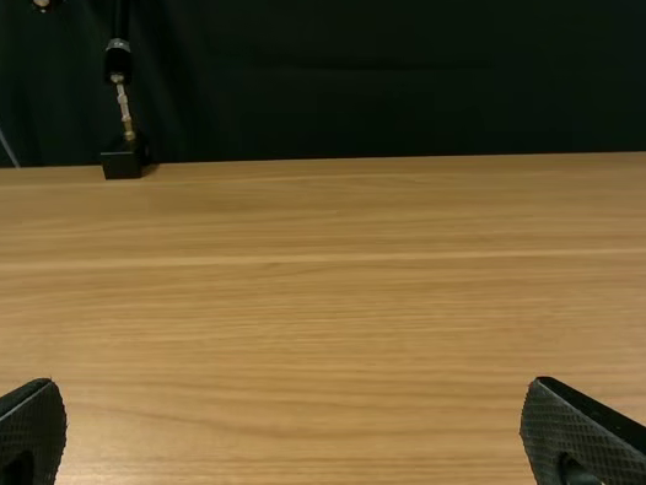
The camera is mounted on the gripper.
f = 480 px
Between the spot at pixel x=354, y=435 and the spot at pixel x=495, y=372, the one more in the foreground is the spot at pixel x=354, y=435.
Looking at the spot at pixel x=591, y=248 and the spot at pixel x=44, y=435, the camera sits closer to the spot at pixel x=44, y=435.
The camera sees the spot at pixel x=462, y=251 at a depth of 43.2 centimetres.
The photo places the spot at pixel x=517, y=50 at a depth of 65.4 centimetres.
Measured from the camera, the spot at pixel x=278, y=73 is 66.5 centimetres away.
